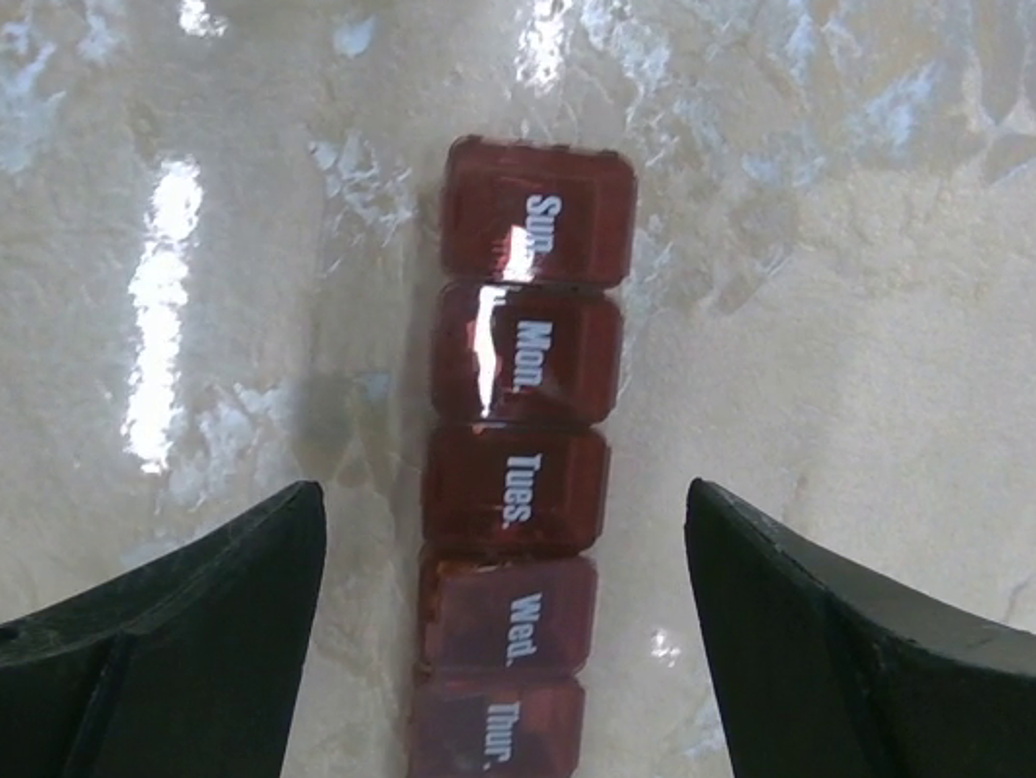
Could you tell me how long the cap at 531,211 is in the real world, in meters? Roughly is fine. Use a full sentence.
Lengthwise, the cap at 531,211 comes in at around 0.04 m.
